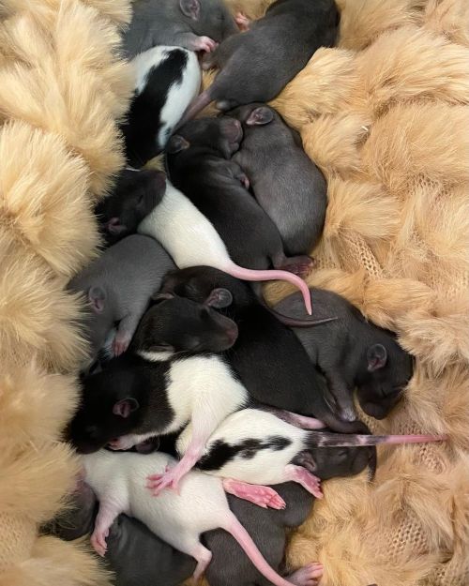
From the image, the width of the grey rat pup at pixel 281,176 is estimated at 2.3 centimeters.
At full length, the dark grey rat pup at pixel 225,192 measures close to 6.6 centimeters.
The distance between the lens and the dark grey rat pup at pixel 225,192 is 33.5 centimeters.
In the real scene, the dark grey rat pup at pixel 225,192 and the grey rat pup at pixel 281,176 are separated by 2.1 centimeters, point to point.
